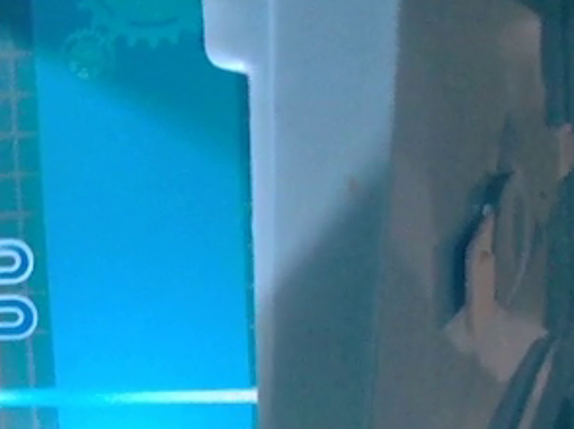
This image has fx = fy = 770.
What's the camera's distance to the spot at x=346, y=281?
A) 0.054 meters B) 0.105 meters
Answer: A
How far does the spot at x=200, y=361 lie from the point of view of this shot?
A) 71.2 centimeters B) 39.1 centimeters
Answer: A
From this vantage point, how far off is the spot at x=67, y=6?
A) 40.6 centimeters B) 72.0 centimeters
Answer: B
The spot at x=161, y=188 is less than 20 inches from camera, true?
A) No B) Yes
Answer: A
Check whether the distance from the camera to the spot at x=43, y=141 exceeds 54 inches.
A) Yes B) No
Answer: B
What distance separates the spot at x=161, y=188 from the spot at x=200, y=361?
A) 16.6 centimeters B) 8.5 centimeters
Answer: A
